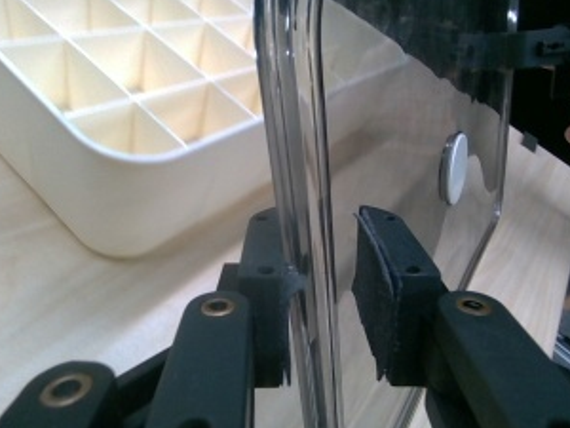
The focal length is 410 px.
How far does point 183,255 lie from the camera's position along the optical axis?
229 millimetres

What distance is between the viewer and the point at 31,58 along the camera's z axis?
229 mm

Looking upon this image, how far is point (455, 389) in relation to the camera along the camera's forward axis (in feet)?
0.225

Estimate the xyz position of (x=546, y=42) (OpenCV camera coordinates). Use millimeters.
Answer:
(176, -115, 276)

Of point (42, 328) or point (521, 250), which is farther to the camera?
point (521, 250)

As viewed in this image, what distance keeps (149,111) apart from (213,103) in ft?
0.175

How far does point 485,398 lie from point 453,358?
1.1 cm

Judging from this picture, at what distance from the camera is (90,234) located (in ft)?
0.650

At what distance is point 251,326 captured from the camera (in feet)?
0.230

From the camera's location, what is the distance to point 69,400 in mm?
54

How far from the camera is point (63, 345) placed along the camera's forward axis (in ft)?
0.579

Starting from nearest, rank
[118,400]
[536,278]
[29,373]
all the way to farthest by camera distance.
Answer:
1. [118,400]
2. [29,373]
3. [536,278]

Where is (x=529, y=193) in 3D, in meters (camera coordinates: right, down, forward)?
(0.261, -0.022, 0.439)

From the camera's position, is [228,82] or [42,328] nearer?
[42,328]

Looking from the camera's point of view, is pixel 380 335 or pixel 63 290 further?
pixel 63 290

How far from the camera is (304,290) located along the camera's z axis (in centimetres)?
8.5

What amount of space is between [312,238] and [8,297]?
0.538 ft

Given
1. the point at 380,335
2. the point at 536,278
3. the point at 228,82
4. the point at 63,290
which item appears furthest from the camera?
the point at 536,278

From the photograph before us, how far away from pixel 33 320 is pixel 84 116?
3.86 inches

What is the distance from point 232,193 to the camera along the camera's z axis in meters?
0.249

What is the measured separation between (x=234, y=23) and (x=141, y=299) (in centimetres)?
24.8

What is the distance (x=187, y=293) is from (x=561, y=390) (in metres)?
0.184

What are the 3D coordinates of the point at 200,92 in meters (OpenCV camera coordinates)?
(-0.053, -0.077, 0.260)
